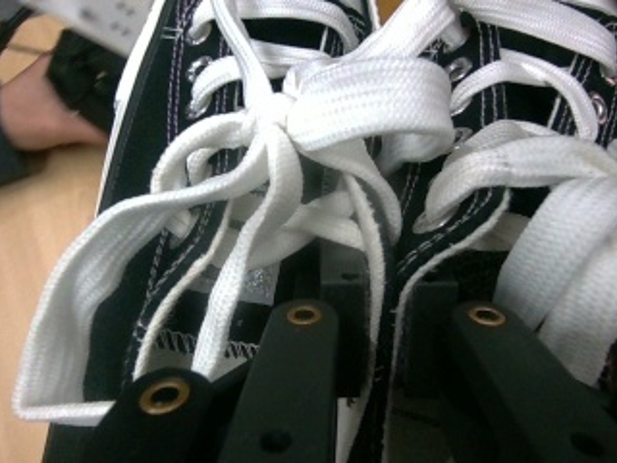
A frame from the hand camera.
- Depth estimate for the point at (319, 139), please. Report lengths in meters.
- Around 0.079 m.
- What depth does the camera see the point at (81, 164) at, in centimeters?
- 40.8 cm or so.
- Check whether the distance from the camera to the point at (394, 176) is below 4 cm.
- No
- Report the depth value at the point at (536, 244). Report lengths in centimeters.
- 7.9 cm from the camera.
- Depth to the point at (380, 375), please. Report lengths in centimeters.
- The point at (380, 375) sits about 8.4 cm away.
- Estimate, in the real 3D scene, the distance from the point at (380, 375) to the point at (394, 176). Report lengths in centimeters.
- It comes to 4.6 cm.
